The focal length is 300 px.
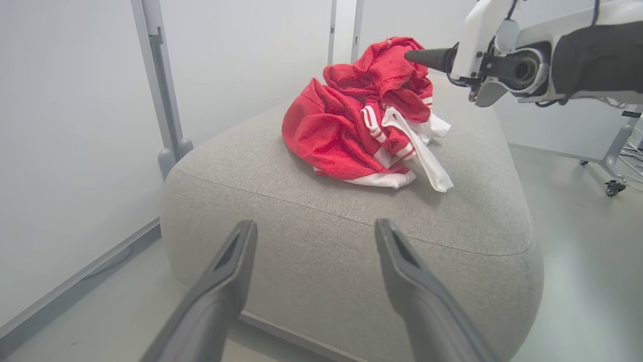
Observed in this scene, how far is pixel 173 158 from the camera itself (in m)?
0.783

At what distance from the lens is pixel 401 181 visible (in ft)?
1.217

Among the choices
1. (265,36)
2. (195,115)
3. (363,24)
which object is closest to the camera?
(195,115)

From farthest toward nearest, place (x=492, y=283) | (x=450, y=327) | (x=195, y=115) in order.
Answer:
(x=195, y=115) → (x=492, y=283) → (x=450, y=327)

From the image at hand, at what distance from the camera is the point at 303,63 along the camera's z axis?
1365mm

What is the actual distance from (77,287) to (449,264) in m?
0.790

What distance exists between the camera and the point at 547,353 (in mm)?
568

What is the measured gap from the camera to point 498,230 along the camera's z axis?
1.107 feet

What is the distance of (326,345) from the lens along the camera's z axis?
42.9 centimetres

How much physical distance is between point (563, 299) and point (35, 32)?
121.0 centimetres

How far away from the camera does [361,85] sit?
0.433 meters

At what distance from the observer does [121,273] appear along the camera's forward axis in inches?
27.02

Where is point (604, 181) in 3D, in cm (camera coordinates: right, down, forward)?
(127.0, 0.0, 127.4)

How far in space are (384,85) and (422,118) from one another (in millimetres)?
69

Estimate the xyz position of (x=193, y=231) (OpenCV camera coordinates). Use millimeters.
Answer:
(-192, 76, 440)

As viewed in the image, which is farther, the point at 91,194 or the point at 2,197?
the point at 91,194

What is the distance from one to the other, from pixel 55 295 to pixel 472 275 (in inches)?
29.32

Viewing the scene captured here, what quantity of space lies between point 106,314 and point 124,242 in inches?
6.68

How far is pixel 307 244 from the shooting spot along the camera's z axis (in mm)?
369

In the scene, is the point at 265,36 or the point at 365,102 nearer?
the point at 365,102

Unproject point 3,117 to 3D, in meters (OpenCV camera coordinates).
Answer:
(-0.484, -0.098, 0.433)

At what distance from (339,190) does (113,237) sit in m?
0.579
